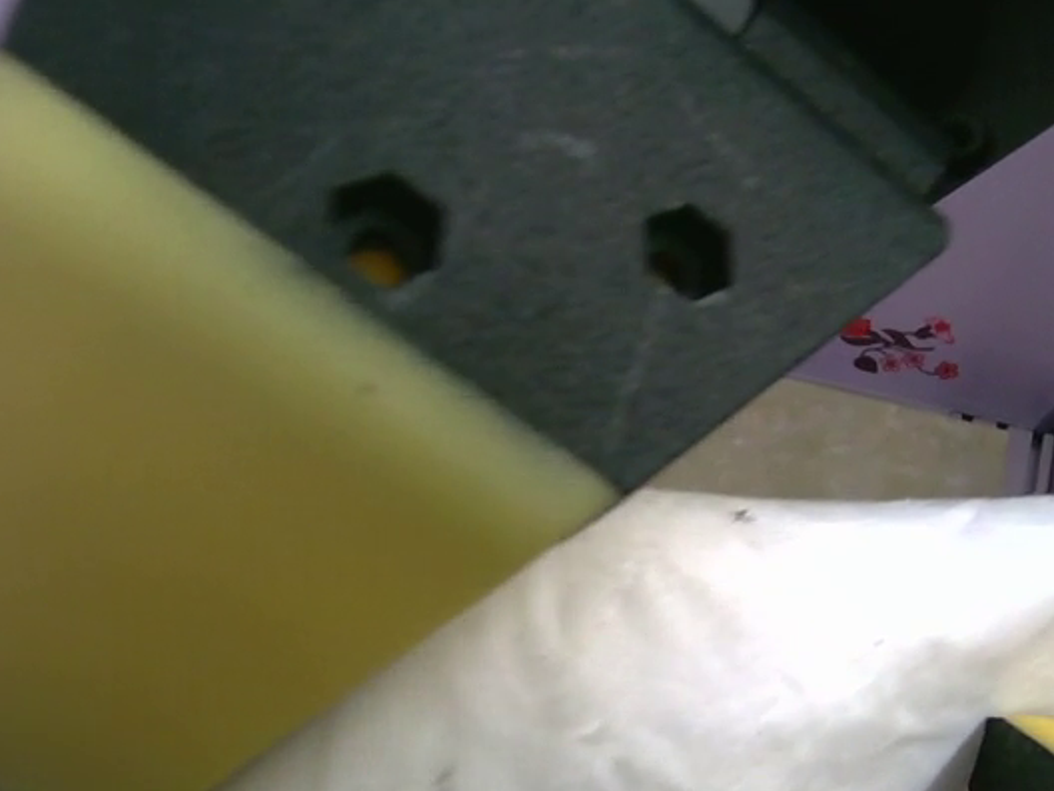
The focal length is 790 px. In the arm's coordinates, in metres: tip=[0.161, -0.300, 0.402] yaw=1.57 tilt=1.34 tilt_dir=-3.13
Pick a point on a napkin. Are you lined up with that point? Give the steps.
Napkin: at (749, 700)
Spot straight below the gripper: (599, 704)
Error right in the image ≈ 0.016 m
Error up in the image ≈ -0.011 m
Image right, in the arm's axes = (cos(yaw), sin(yaw)) = (cos(1.57), sin(1.57)) = (0.001, 1.000)
Image up, in the arm's axes = (-sin(yaw), cos(yaw)) = (-1.000, 0.001)
Move = error right × image right + error up × image up = 0.016 × (0.001, 1.000) + (-0.011) × (-1.000, 0.001) = (0.011, 0.016) m
New position = tip + move = (0.161, -0.300) + (0.011, 0.016) = (0.172, -0.284) m
Length of the move = √(0.011² + 0.016²) = 0.019 m
Lined up (within 0.02 m)? 0.019 < 0.02, so yes
